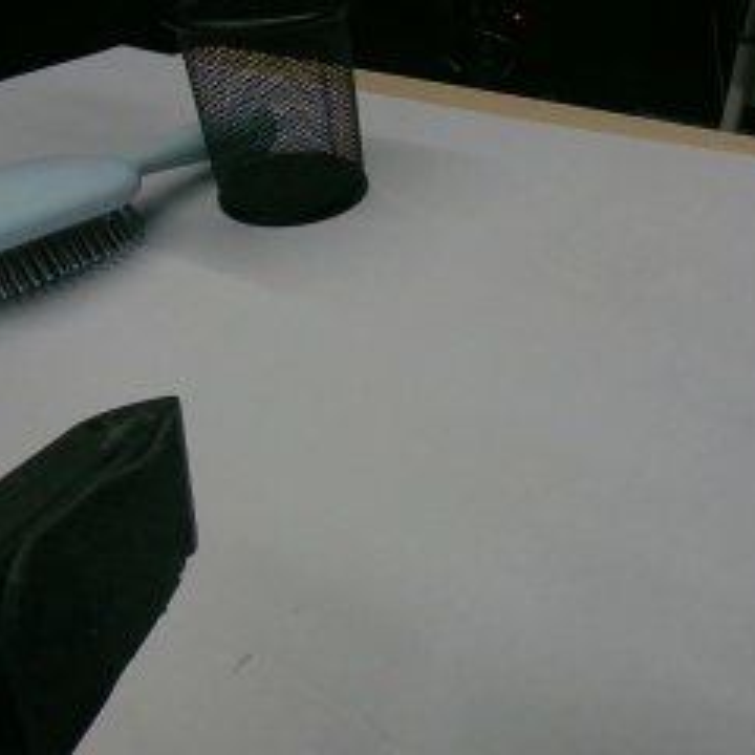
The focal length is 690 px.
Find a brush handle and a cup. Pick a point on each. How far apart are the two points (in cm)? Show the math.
Brush handle: at (171, 149), depth ~ 37.6 cm
Cup: at (265, 48), depth ~ 30.0 cm
Gap across the image ~ 7.6 cm
Depth gap = 37.6 - 30.0 = 7.6 cm
Total distance = sqrt(gap across the image**2 + depth gap**2) = sqrt(7.6**2 + 7.6**2) = 10.7 cm
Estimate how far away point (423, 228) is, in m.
0.349
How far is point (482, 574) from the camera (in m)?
0.195
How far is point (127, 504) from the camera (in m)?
0.068
